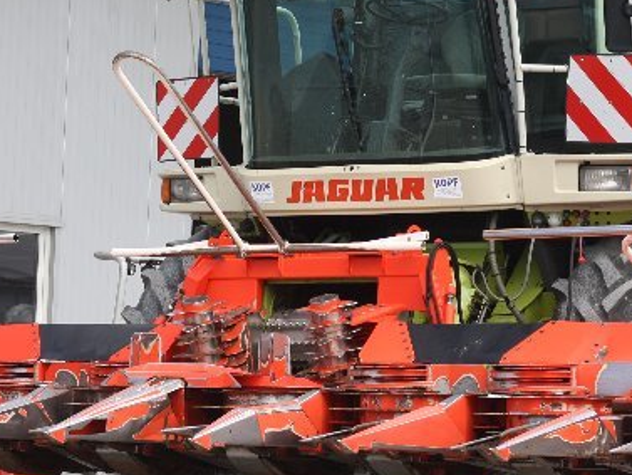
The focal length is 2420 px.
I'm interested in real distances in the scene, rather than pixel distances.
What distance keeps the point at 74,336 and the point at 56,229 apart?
10352 millimetres

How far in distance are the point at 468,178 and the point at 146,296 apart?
197cm

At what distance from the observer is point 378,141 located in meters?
11.4

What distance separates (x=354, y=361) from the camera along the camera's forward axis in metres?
10.1

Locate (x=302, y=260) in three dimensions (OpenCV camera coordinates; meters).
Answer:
(-0.06, 0.11, 10.96)

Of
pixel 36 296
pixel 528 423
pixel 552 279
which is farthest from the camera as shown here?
pixel 36 296

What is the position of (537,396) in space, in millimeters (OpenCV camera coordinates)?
(847, 609, 9264)

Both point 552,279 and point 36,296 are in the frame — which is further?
point 36,296

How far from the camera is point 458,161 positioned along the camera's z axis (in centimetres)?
1111

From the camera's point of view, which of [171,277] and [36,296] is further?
[36,296]

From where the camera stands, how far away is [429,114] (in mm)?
11267

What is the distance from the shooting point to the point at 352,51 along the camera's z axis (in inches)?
453

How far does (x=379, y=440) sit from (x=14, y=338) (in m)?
2.50

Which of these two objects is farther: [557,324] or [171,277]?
[171,277]

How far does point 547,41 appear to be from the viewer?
1122cm

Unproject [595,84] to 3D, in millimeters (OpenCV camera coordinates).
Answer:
(1254, -683, 10800)

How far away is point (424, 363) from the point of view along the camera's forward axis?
9810mm

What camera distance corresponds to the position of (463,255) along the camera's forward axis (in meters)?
11.3

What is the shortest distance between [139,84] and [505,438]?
39.3 feet

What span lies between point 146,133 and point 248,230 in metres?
9.89

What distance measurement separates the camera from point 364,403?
9767 millimetres

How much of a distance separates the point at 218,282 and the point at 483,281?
1.23m

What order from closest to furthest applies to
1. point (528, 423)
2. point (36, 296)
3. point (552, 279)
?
point (528, 423) → point (552, 279) → point (36, 296)
